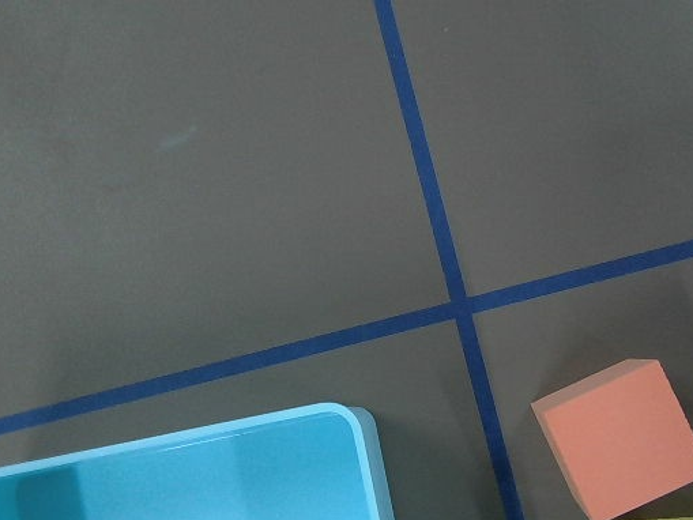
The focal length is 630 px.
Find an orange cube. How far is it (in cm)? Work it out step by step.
Pixel: (620, 440)
Edge pixels: (560, 466), (682, 410)
Apparent size = √((682 - 560)² + (466 - 410)²) = 134 px
True size ≈ 6.5 cm
Depth = focal length · true size / apparent size = 630 · 6.5 / 134 = 30.6 cm
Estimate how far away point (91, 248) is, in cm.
38.1
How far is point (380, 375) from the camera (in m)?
0.37
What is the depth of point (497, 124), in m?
0.37
